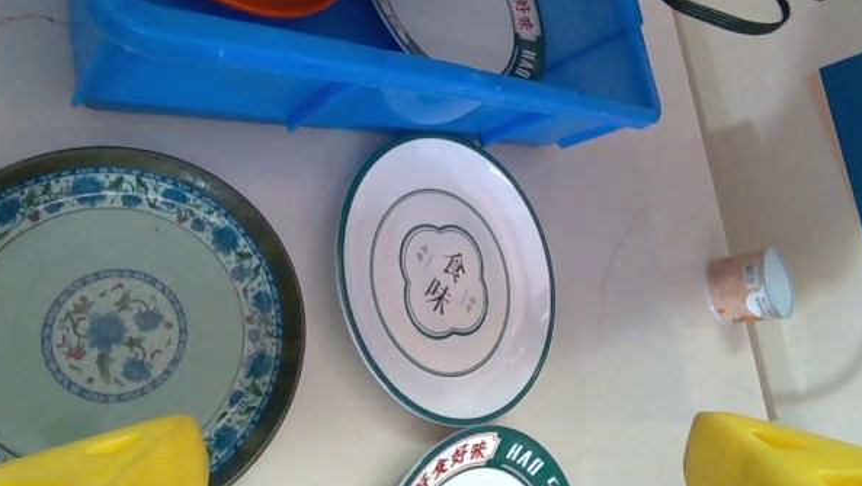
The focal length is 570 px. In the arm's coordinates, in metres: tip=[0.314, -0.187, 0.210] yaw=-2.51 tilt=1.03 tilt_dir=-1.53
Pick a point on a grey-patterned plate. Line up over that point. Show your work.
Grey-patterned plate: at (448, 277)
Going straight down, the gripper lands at: (124, 440)
Gap right in the picture: about 0.173 m
Gap up in the picture: about 0.095 m
Picture right, in the arm's axes = (cos(yaw), sin(yaw)) = (cos(-2.51), sin(-2.51)) = (-0.807, -0.590)
Picture up, in the arm's axes = (-sin(yaw), cos(yaw)) = (0.590, -0.807)
Move = gap right * picture right + gap up * picture up = 0.173 * (-0.807, -0.590) + 0.095 * (0.590, -0.807) = (-0.084, -0.179) m
New position = tip + move = (0.314, -0.187) + (-0.084, -0.179) = (0.230, -0.366) m
Distance to move = sqrt((-0.084)^2 + (-0.179)^2) = 0.198 m
Lined up to begin with (within 0.02 m)? 0.198 >= 0.02, so no
